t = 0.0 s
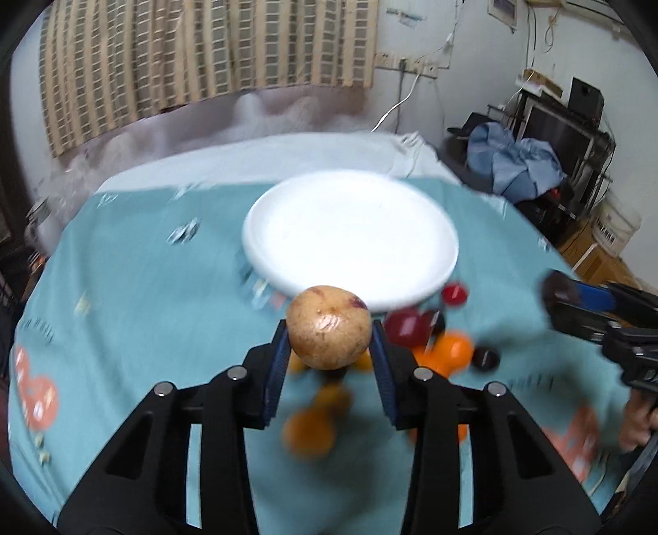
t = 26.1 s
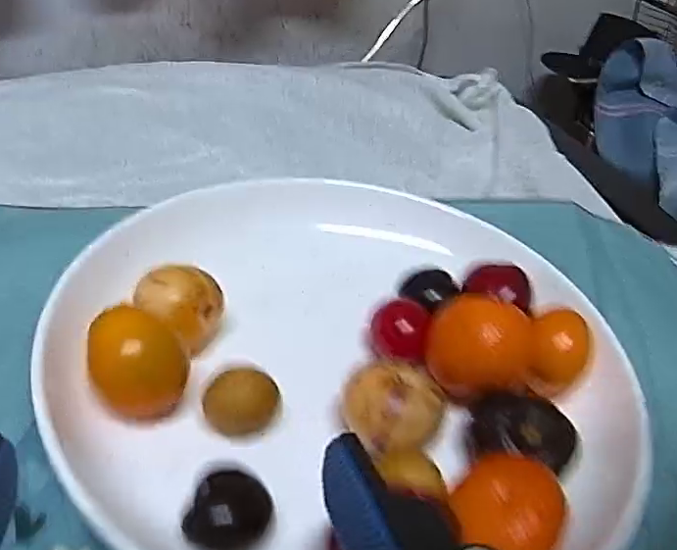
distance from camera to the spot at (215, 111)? About 471 mm
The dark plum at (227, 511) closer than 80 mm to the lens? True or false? False
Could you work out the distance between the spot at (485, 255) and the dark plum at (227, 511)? About 208 mm
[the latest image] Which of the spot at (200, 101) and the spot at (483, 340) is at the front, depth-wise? The spot at (483, 340)
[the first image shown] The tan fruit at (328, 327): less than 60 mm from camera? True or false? False
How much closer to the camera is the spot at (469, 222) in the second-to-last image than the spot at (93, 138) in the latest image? 80 mm
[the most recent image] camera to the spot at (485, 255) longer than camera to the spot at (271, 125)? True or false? False
